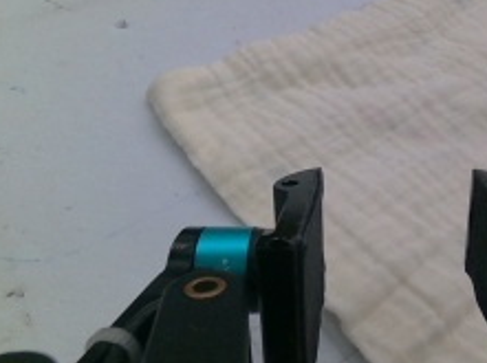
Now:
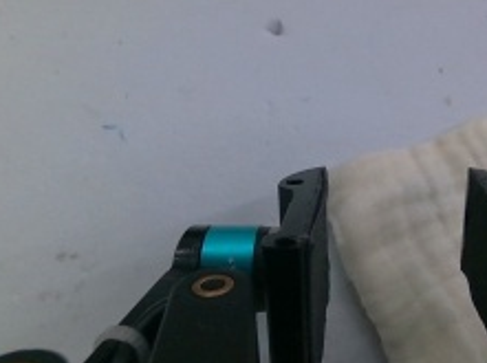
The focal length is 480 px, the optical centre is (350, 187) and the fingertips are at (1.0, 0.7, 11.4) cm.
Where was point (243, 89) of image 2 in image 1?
[101, 58]
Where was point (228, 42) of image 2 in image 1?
[89, 37]
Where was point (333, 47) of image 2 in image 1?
[161, 28]
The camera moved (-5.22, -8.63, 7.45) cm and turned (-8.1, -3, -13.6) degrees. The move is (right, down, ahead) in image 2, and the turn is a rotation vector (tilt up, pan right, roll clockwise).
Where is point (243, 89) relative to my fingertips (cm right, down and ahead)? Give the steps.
In image 1: (101, 58)
Lens distortion: small
Without the rotation = (101, 58) rotated by (8.1, 3, 13.6) degrees = (165, -69)
Disparity in y = -69 - 89 = -158 px
Pixels from centre = -69 - 187 = -256 px
Depth = (focal length * move down - pixels from centre * move ahead) / disparity = (480 * (-8.63) - (-256) * 7.45) / (-158) = (-4142.4 - (-1907.2)) / (-158) = -2235.2 / (-158) = 14.1 cm
Right of the camera = (x - centre x) * depth / focal length = (243 - 350) * 14.1 / 480 = -3.1 cm
Down from the camera = (y - centre y) * depth / focal length = (89 - 187) * 14.1 / 480 = -2.9 cm
Offset = (right, down, depth) - fingertips = (-3.1, -2.9, 14.1) - (1.0, 0.7, 11.4) = (-4.1, -3.6, 2.7) cm
Between the fingers? no
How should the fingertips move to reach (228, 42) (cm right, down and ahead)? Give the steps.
In image 1: (89, 37)
Lens distortion: small
Without the rotation = (89, 37) rotated by (8.1, 3, 13.6) degrees = (157, -94)
Disparity in y = -94 - 42 = -136 px
Pixels from centre = -94 - 187 = -281 px
Depth = (focal length * move down - pixels from centre * move ahead) / disparity = (480 * (-8.63) - (-281) * 7.45) / (-136) = (-4142.4 - (-2093.45)) / (-136) = -2048.95 / (-136) = 15.1 cm
Right of the camera = (x - centre x) * depth / focal length = (228 - 350) * 15.1 / 480 = -3.8 cm
Down from the camera = (y - centre y) * depth / focal length = (42 - 187) * 15.1 / 480 = -4.6 cm
Offset = (right, down, depth) - fingertips = (-3.8, -4.6, 15.1) - (1.0, 0.7, 11.4) = (-4.8, -5.3, 3.7) cm
Between the fingers? no
